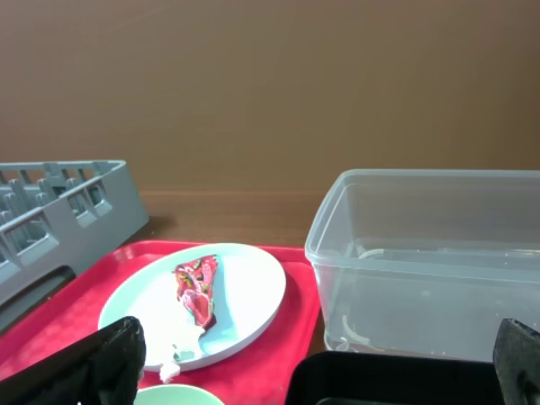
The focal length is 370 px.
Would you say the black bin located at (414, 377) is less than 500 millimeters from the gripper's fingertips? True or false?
True
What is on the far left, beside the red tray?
It is a grey plastic dish rack.
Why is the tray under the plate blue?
The tray under the plate is actually red, not blue.
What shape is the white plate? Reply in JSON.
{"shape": "round"}
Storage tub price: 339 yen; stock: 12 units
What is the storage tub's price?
339 yen
